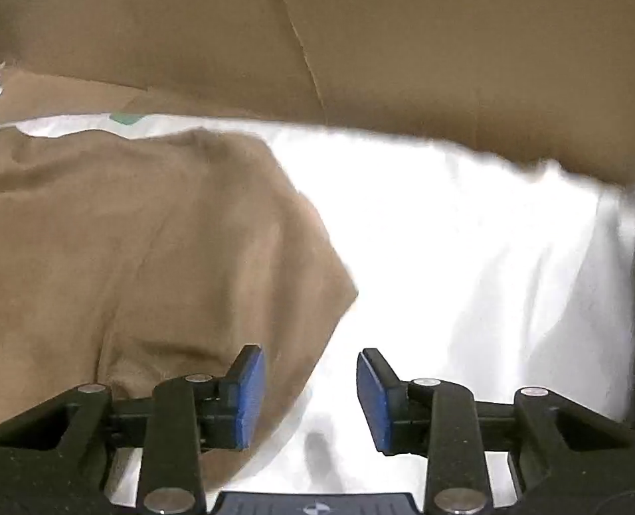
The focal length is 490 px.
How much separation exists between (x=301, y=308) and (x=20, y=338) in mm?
176

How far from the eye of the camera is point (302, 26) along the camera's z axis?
281 mm

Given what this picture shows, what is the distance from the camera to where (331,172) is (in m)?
0.295

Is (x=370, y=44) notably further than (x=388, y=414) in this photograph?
Yes

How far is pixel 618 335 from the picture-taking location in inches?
7.41

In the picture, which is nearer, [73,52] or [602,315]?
[602,315]

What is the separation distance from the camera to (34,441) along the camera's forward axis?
73 millimetres

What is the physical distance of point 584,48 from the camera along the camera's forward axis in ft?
0.617

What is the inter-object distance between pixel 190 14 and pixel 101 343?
0.246m

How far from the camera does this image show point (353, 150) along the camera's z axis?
0.303 metres

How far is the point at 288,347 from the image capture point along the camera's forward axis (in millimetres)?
228

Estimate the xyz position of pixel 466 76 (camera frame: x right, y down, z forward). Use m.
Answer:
(0.078, -0.095, 0.242)

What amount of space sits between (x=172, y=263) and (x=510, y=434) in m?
0.223

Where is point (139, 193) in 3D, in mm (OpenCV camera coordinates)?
(-116, -41, 310)

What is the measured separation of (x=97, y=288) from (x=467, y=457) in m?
0.254

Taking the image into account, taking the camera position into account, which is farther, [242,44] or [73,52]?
[73,52]

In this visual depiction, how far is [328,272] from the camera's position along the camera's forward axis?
0.822 feet

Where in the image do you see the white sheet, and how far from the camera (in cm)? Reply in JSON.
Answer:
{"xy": [491, 255], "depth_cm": 22.5}
